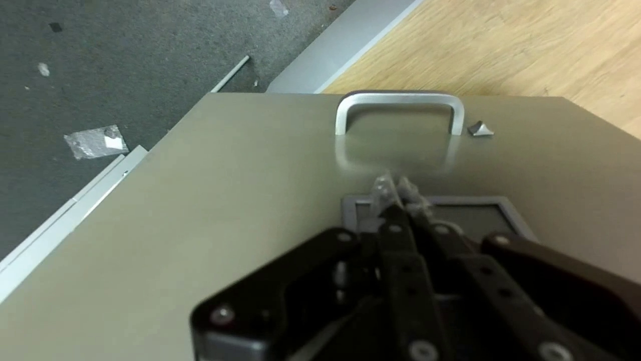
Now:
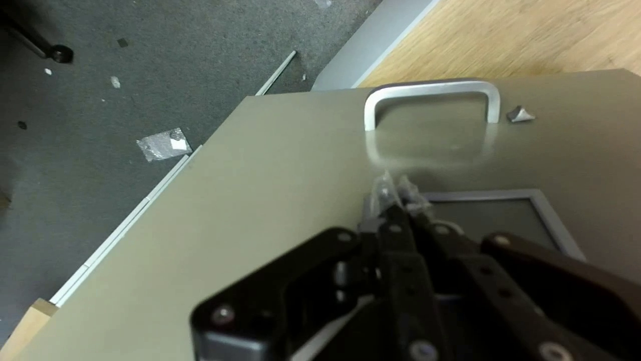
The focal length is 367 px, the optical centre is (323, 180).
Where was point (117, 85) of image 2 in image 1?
[45, 73]
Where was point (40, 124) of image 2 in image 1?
out of view
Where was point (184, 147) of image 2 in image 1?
[120, 146]
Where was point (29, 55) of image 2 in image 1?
out of view
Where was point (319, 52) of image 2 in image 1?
[273, 60]
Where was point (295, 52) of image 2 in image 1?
[248, 57]
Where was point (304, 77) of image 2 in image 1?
[256, 83]
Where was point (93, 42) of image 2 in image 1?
[20, 23]
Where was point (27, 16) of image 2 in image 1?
out of view
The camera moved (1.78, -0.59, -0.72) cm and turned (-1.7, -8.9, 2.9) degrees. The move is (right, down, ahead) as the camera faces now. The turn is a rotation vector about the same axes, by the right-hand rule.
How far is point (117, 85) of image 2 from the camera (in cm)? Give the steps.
Match in image 1: (45, 73)
Lens distortion: small
Without the rotation = (45, 73) rotated by (1.7, 8.9, -2.9) degrees = (119, 84)
Shift in x = 119 - 117 = 2 px, too small to triangulate
Estimated depth ≈ 166.9 cm
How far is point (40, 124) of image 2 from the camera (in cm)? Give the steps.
Match in image 1: out of view, so can't triangulate
Estimated depth ≈ 185.3 cm
